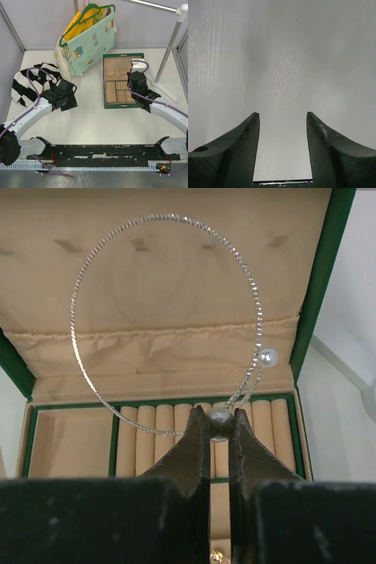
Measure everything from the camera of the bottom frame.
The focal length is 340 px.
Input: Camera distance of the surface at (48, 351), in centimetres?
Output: 27.0 cm
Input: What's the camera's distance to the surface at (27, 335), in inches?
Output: 10.0 in
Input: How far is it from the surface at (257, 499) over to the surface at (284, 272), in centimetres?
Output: 20.9 cm
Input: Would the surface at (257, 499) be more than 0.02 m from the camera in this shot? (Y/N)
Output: Y
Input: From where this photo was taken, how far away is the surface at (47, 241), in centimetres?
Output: 20.1 cm
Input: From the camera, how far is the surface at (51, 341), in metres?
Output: 0.262 m
